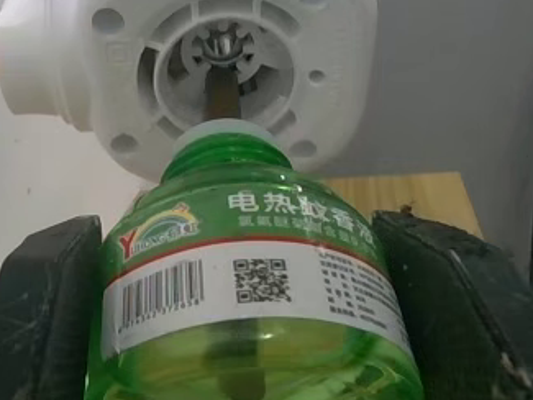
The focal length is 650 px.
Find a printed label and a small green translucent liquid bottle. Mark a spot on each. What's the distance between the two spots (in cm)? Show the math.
Printed label: at (238, 277), depth ~ 7.1 cm
Small green translucent liquid bottle: at (253, 364), depth ~ 6.8 cm
Difference across the image ~ 0.9 cm
Depth difference = 7.1 - 6.8 = 0.3 cm
Straight-line distance = sqrt(difference across the image**2 + depth difference**2) = sqrt(0.9**2 + 0.3**2) = 0.9 cm
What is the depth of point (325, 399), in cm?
7.4
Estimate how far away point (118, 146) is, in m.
0.129
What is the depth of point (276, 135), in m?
0.129
